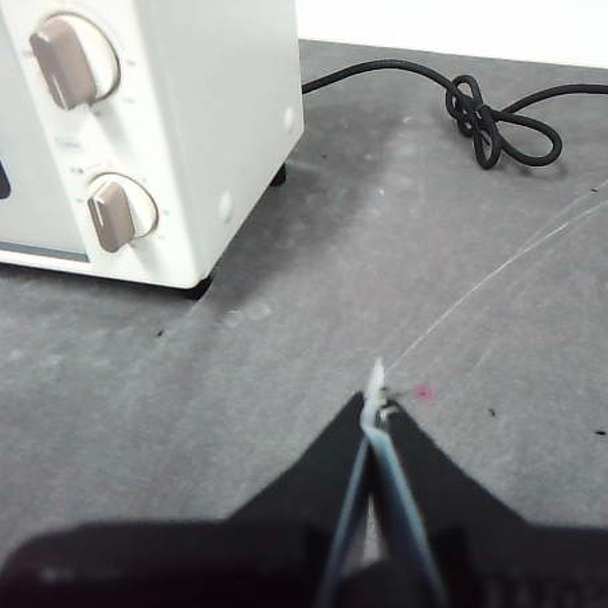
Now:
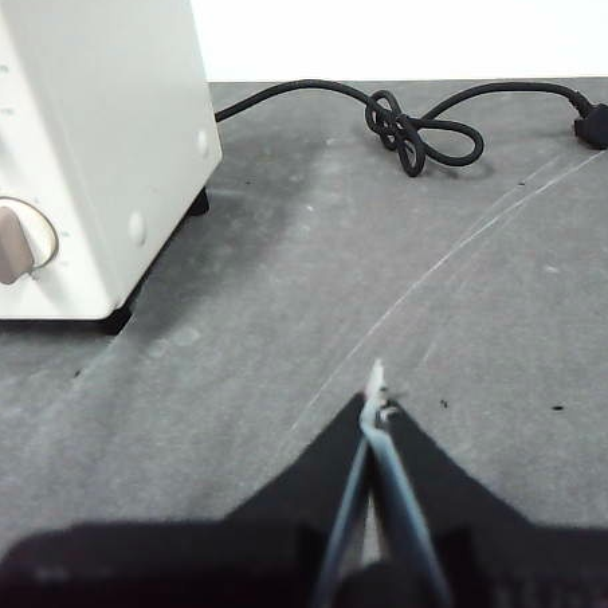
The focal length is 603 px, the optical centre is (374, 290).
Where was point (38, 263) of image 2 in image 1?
[138, 234]
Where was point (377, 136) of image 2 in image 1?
[454, 120]
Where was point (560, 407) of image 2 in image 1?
[603, 432]
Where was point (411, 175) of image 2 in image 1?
[484, 167]
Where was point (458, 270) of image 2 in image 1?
[519, 277]
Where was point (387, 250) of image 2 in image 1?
[452, 246]
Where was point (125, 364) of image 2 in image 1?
[203, 330]
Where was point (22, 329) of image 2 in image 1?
[111, 283]
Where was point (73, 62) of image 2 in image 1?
[189, 54]
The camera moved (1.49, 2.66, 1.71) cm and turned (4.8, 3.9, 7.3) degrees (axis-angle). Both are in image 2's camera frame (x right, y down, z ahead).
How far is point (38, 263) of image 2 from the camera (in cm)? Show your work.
In image 1: (138, 234)
Lens distortion: small
Corrected for the turn = (138, 234) rotated by (-4.8, -3.9, -7.3) degrees = (88, 318)
Parallax in y = 318 - 263 = 55 px
Pixels from centre = 318 - 290 = 28 px
Depth = (focal length × move down - pixels from centre × move ahead) / parallax = (603 × 2.66 - 28 × 1.71) / 55 = (1603.98 - 47.88) / 55 = 1556.1 / 55 = 28.3 cm
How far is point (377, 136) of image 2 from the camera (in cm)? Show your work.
In image 1: (454, 120)
Lens distortion: small
Corrected for the turn = (454, 120) rotated by (-4.8, -3.9, -7.3) degrees = (393, 168)
Parallax in y = 168 - 136 = 32 px
Pixels from centre = 168 - 290 = -122 px
Depth = (focal length × move down - pixels from centre × move ahead) / parallax = (603 × 2.66 - (-122) × 1.71) / 32 = (1603.98 - (-208.62)) / 32 = 1812.6 / 32 = 56.6 cm
